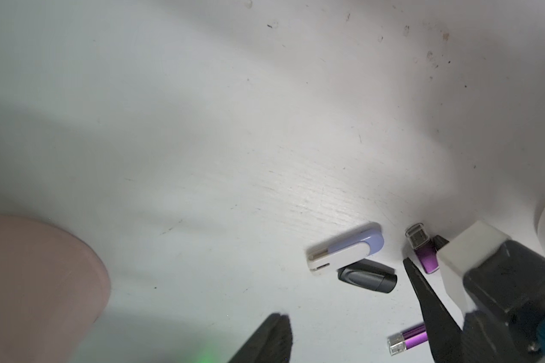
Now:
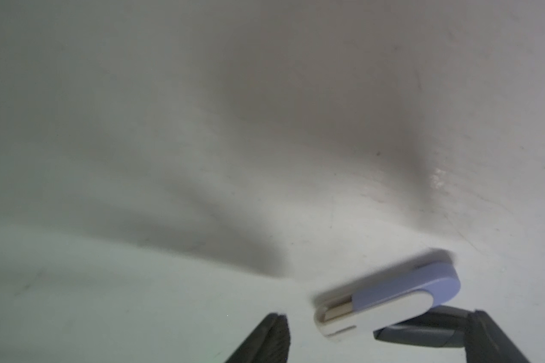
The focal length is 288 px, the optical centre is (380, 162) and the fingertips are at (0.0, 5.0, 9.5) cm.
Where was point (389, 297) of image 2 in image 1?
[347, 246]
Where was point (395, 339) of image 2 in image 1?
[351, 281]
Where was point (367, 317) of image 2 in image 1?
[335, 258]
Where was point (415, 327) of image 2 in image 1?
[361, 272]
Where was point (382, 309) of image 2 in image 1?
[343, 252]
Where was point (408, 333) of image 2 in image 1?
[358, 277]
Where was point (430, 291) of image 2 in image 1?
[368, 243]
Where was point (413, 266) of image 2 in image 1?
[359, 231]
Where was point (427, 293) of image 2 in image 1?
[366, 243]
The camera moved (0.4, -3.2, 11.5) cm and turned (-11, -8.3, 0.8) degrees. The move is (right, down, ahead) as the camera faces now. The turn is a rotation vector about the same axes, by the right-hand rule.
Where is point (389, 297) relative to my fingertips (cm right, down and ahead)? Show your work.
Match in image 1: (347, 246)
Lens distortion: small
Without the rotation = (347, 246) rotated by (11, 8.3, -0.8) degrees = (390, 188)
Disparity in y = 188 - 297 = -109 px
Pixels from centre = 188 - 162 = 26 px
Depth = (focal length × move down - pixels from centre × move ahead) / disparity = (288 × (-3.2) - 26 × 11.5) / (-109) = (-921.6 - 299) / (-109) = -1220.6 / (-109) = 11.2 cm
Right of the camera ≈ 0.3 cm
Down from the camera ≈ 4.9 cm
From the fingertips = (right, down, depth) - fingertips = (0.3, 4.9, 11.2) - (0.0, 5.0, 9.5) = (0.3, -0.1, 1.7) cm
Would the fingertips close on that exact spot? no
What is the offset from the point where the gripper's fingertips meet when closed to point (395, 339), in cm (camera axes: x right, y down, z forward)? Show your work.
Match in image 1: (351, 281)
Lens distortion: small
Without the rotation = (351, 281) rotated by (11, 8.3, -0.8) degrees = (395, 220)
Disparity in y = 220 - 339 = -119 px
Pixels from centre = 220 - 162 = 58 px
Depth = (focal length × move down - pixels from centre × move ahead) / disparity = (288 × (-3.2) - 58 × 11.5) / (-119) = (-921.6 - 667) / (-119) = -1588.6 / (-119) = 13.3 cm
Right of the camera ≈ 0.7 cm
Down from the camera ≈ 7.6 cm
From the fingertips = (right, down, depth) - fingertips = (0.7, 7.6, 13.3) - (0.0, 5.0, 9.5) = (0.7, 2.6, 3.8) cm
Would the fingertips close on that exact spot? no
